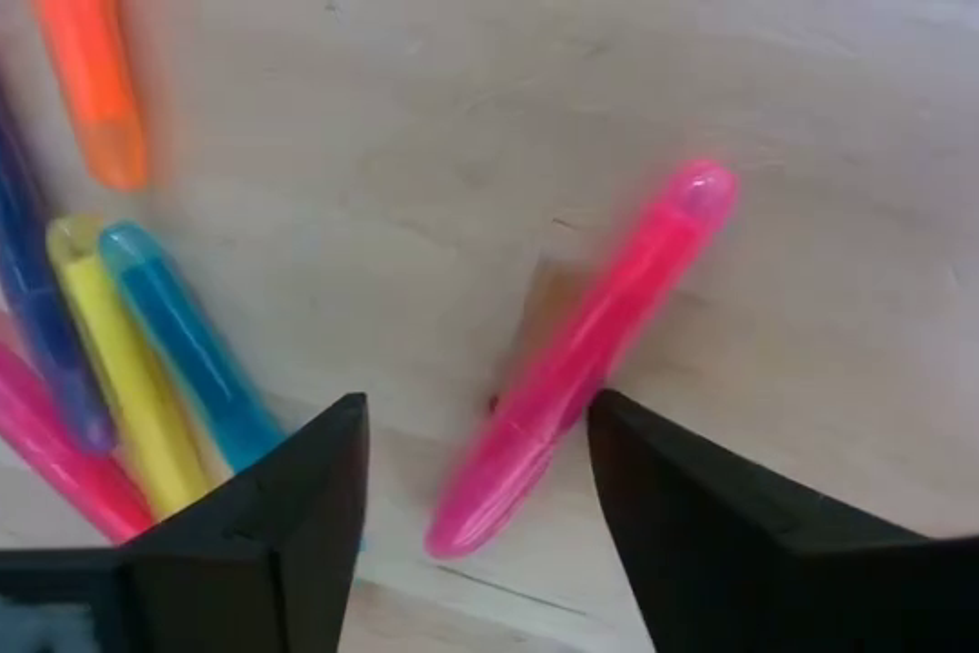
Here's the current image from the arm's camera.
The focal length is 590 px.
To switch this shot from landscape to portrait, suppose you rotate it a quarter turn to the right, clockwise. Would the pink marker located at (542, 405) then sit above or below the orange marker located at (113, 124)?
Below

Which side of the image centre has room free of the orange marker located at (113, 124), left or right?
Right

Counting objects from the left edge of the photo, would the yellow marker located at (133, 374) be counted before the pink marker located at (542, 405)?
Yes

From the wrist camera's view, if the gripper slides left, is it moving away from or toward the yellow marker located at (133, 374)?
Toward

